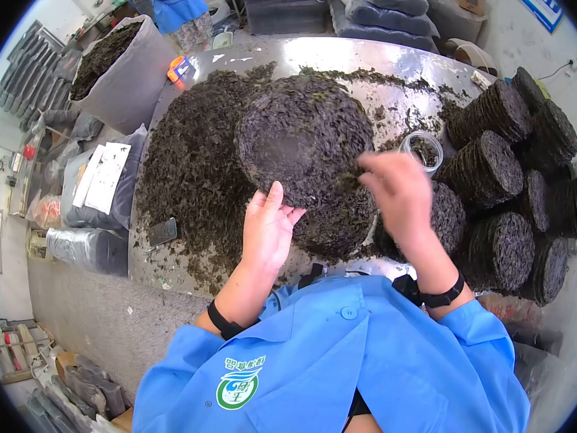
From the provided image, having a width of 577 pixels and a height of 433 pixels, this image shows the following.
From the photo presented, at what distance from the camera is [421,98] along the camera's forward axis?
0.694m

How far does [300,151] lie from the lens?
0.295 metres

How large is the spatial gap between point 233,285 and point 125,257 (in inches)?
36.62

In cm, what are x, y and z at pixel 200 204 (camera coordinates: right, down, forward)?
(-29.8, -3.9, 70.5)

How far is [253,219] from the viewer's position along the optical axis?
0.946 feet

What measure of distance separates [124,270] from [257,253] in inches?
37.74

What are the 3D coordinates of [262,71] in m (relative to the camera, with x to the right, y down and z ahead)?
(-0.114, -0.611, 0.791)

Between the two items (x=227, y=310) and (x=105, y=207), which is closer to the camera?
(x=227, y=310)

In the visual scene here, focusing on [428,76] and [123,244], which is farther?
[123,244]

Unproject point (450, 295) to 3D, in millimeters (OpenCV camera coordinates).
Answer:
(222, 109, 231)

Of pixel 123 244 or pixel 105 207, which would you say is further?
pixel 123 244

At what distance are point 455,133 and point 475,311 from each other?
689mm

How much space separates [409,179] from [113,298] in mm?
2344

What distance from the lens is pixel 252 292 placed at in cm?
28.2

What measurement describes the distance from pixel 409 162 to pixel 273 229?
0.186 meters

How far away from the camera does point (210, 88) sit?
80.4cm

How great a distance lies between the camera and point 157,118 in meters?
0.838

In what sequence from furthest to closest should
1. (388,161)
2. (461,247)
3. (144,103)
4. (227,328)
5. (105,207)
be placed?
(144,103) → (105,207) → (461,247) → (227,328) → (388,161)

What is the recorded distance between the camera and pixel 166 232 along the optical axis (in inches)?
28.56

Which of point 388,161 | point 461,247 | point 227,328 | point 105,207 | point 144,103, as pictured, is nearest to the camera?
point 388,161

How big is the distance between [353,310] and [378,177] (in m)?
0.166

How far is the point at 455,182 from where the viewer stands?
1.665 feet

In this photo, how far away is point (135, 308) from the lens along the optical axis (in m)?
1.427
